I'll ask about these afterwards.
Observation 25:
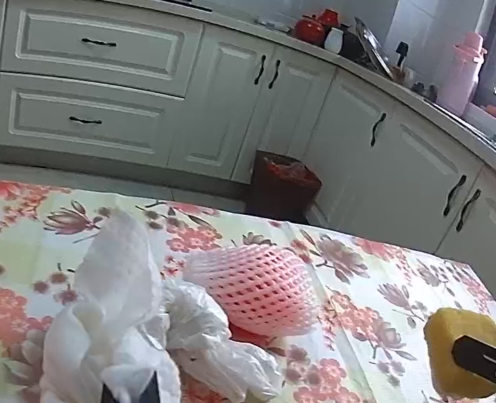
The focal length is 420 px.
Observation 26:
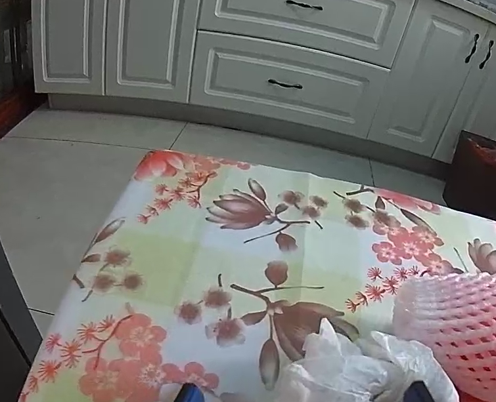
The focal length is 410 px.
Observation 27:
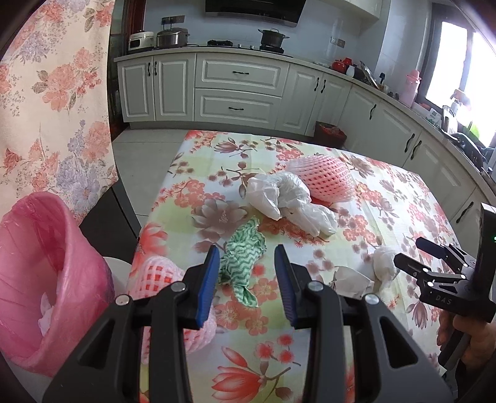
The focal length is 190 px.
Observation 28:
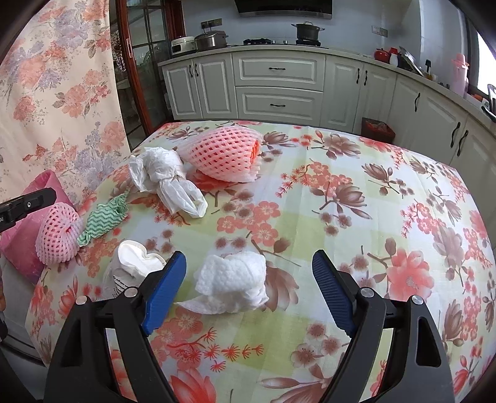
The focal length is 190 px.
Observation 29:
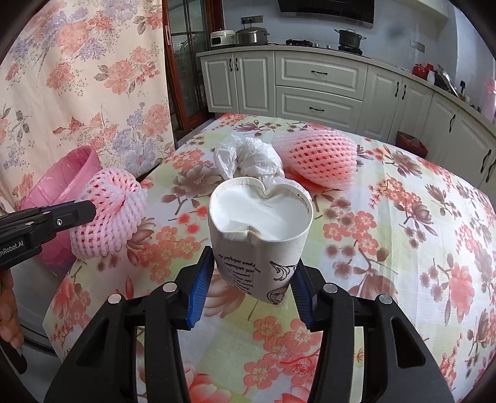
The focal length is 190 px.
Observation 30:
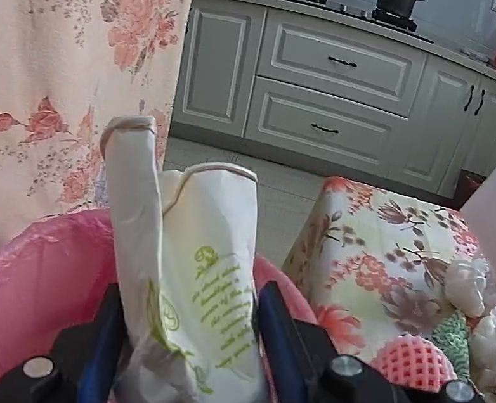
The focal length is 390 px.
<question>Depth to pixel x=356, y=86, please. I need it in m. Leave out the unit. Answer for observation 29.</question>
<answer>1.09</answer>
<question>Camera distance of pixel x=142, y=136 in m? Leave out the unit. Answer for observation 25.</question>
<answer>1.70</answer>
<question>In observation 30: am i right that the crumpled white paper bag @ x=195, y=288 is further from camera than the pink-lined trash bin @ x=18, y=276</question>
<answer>no</answer>
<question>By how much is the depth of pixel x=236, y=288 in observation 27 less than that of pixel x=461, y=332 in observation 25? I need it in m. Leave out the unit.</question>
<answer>0.07</answer>
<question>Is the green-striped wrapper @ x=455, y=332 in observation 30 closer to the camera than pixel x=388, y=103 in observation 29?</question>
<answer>yes</answer>
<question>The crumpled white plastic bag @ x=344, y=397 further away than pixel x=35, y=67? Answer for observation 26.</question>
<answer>no</answer>
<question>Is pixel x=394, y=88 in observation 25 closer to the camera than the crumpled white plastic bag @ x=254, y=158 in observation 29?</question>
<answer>no</answer>
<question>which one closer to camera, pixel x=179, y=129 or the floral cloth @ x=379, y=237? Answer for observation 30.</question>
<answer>floral cloth @ x=379, y=237</answer>
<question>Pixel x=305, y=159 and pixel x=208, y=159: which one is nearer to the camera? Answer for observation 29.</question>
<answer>pixel x=305, y=159</answer>
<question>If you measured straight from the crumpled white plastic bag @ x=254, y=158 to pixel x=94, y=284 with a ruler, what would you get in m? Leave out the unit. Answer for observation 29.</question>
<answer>0.26</answer>
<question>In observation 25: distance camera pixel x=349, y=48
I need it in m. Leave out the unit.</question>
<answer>1.77</answer>
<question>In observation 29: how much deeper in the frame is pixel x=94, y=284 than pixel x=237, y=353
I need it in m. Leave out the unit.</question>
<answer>0.04</answer>
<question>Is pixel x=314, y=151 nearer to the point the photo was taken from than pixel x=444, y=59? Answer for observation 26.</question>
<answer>no</answer>
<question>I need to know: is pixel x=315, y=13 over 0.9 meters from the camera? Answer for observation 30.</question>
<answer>yes</answer>
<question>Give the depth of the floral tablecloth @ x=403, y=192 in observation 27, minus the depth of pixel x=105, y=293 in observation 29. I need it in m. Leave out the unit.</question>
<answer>0.23</answer>
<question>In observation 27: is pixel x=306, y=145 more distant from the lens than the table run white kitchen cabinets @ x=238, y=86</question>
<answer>no</answer>
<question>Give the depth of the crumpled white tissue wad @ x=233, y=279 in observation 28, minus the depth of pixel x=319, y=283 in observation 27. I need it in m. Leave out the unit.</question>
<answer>0.04</answer>
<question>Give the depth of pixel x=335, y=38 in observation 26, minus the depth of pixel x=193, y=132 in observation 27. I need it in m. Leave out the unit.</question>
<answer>0.98</answer>
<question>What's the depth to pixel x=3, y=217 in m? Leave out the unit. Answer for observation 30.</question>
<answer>0.31</answer>
